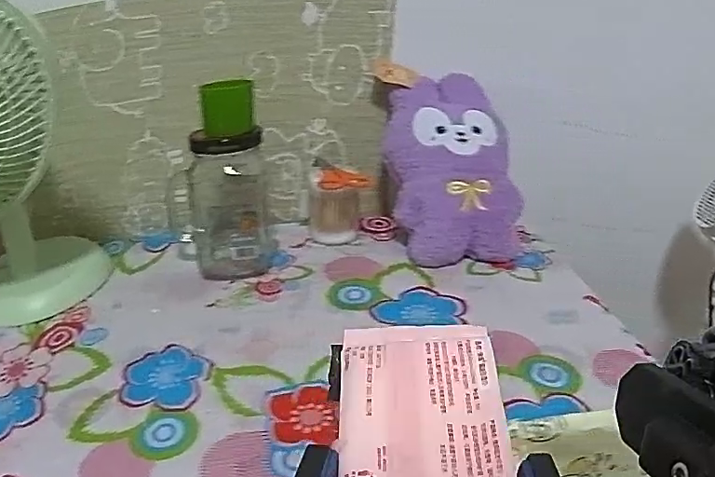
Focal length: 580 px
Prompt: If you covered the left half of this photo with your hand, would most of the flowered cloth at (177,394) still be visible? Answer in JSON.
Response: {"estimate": "no"}

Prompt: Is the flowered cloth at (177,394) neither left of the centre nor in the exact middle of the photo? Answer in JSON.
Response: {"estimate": "no"}

